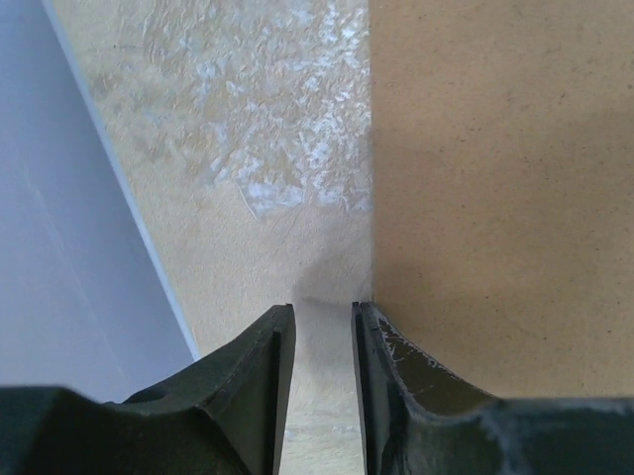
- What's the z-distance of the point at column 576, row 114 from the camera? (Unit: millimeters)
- About 109 millimeters
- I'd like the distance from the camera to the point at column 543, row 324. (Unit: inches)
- About 5.1 inches
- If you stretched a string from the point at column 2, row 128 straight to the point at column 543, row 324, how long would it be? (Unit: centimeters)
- About 22.2 centimeters
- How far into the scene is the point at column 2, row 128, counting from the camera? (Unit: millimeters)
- About 185 millimeters
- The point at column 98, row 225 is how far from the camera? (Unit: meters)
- About 0.188 meters
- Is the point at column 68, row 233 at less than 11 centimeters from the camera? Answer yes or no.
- No
